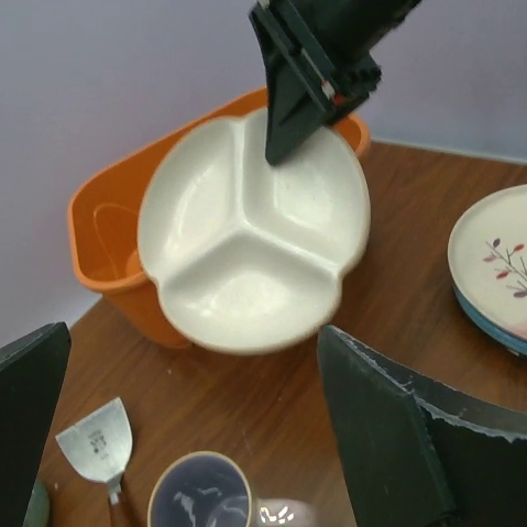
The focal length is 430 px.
Give the along-axis distance from the fingertip plane to the lavender mug located at [201, 491]. I need it in m.
0.023 m

Along the gripper's forward direction, how far do the fingertips have left to the pink floral plate located at [505, 241]? I need it in m.
0.241 m

can u tell if the metal spatula located at [96, 445] is left or right of gripper
left

How far forward along the gripper's axis does the metal spatula located at [96, 445] sit relative to the gripper's fingertips? I need it in m.
0.100 m

